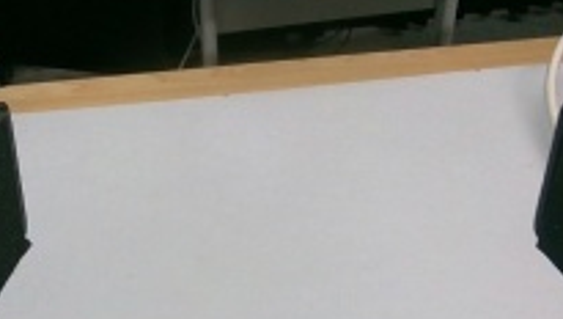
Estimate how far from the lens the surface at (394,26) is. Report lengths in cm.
It's about 224.5 centimeters away.
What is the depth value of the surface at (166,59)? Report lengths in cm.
Close to 201.4 centimeters.
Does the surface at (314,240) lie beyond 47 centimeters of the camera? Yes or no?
no
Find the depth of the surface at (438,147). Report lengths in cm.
It's roughly 39.9 centimeters from the lens.
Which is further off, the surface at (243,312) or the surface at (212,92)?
the surface at (212,92)
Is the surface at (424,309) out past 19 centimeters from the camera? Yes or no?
yes
